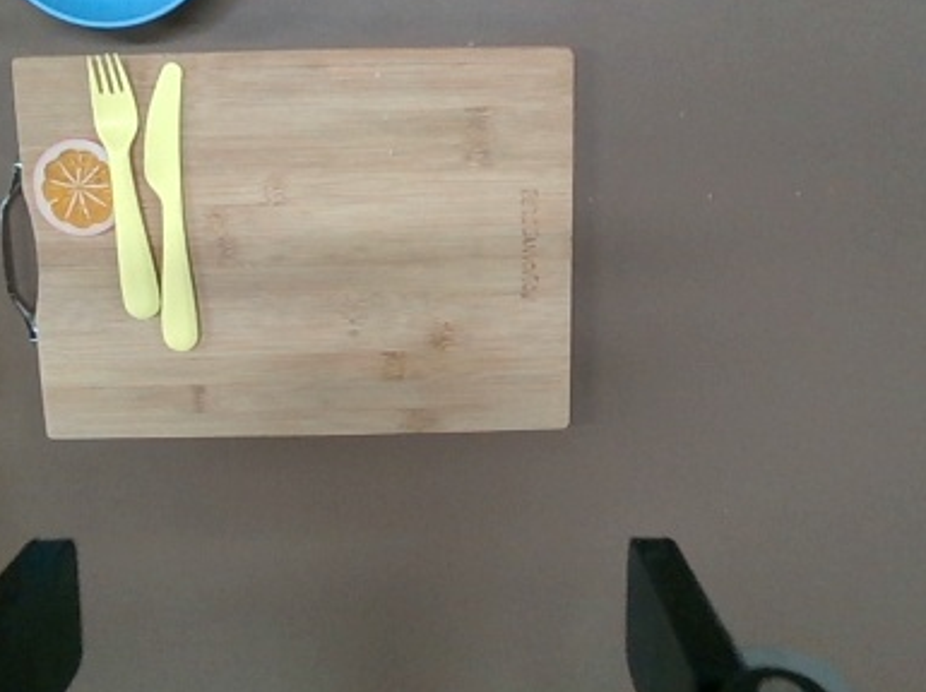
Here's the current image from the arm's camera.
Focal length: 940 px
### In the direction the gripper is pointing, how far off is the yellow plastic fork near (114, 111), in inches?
15 inches

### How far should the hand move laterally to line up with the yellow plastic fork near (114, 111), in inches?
left 6 inches

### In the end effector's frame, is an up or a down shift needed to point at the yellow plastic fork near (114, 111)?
up

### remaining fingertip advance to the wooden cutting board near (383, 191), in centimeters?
40 centimeters

